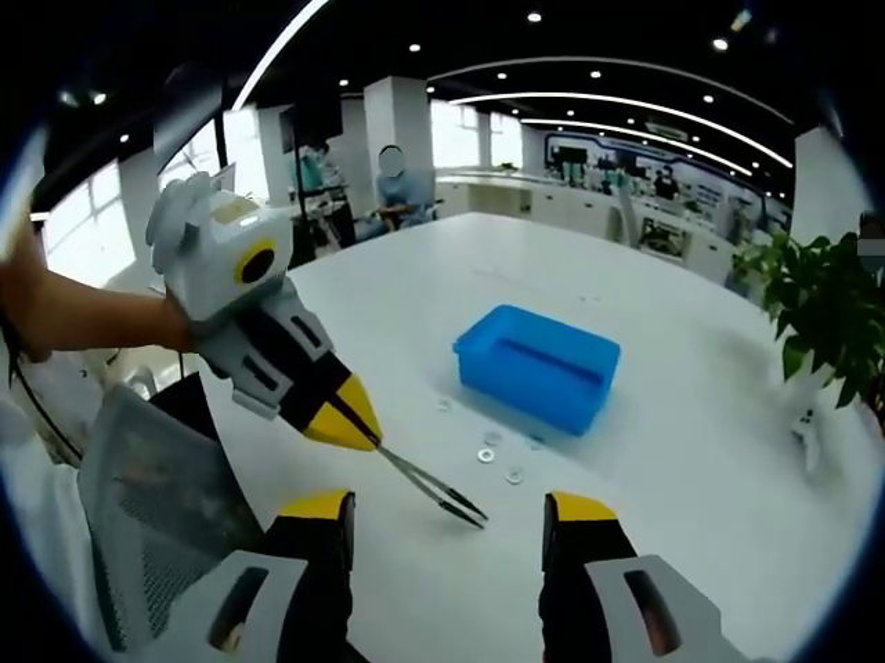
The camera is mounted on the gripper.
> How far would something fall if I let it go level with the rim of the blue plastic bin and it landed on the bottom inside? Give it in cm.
4.9 cm
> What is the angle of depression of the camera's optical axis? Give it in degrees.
34 degrees
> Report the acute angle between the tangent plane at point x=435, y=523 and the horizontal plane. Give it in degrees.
0 degrees
